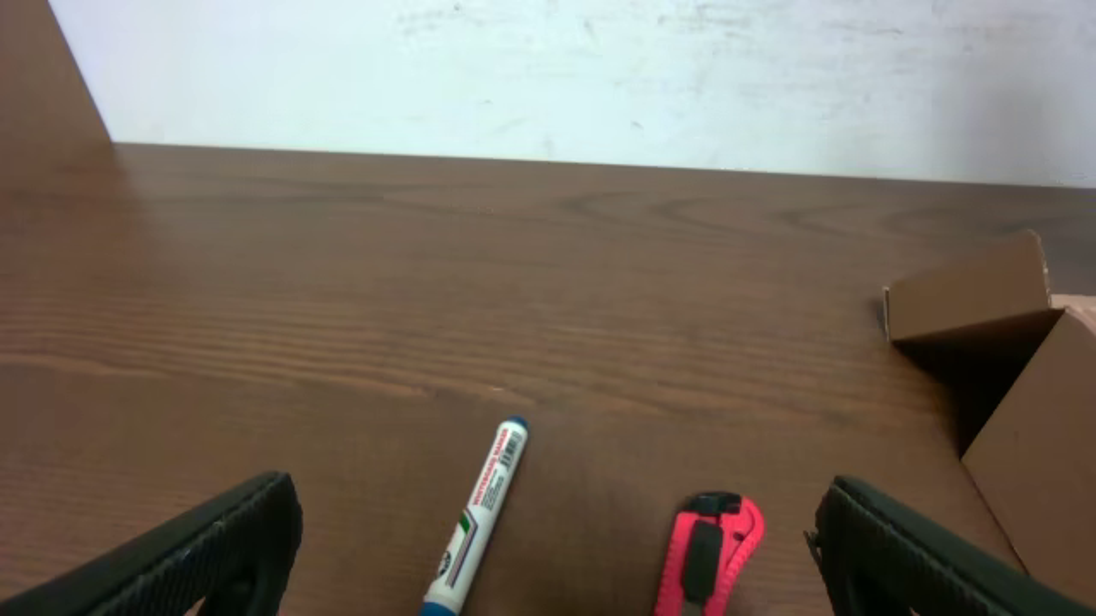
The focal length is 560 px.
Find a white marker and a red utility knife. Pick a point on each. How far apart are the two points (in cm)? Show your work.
White marker: pixel (451, 579), depth ≈ 21.9 cm
Red utility knife: pixel (716, 522), depth ≈ 24.3 cm
Offset across the image ≈ 11.3 cm
Depth offset = 24.3 - 21.9 = 2.4 cm
Total distance = √(offset across the image² + depth offset²) = √(11.3² + 2.4²) = 11.6 cm
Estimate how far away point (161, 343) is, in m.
0.354
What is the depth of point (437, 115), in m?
0.572
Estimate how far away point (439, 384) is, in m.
0.327
